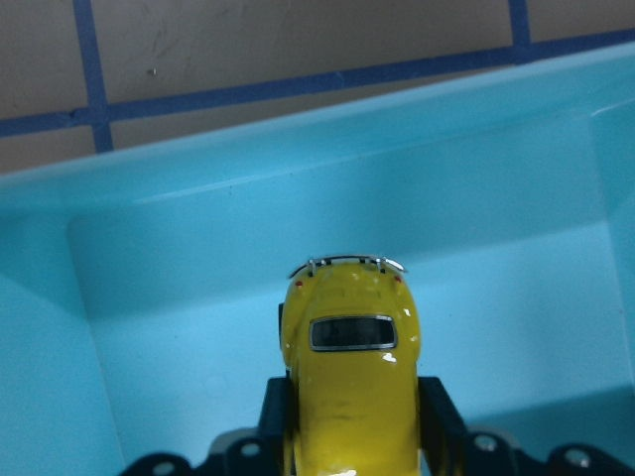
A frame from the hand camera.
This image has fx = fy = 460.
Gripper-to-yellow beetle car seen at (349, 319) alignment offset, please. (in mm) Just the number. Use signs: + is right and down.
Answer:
-3, -34
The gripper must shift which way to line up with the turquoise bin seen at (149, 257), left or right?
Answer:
left
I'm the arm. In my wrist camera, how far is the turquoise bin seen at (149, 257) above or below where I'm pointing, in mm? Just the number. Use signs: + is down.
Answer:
-39
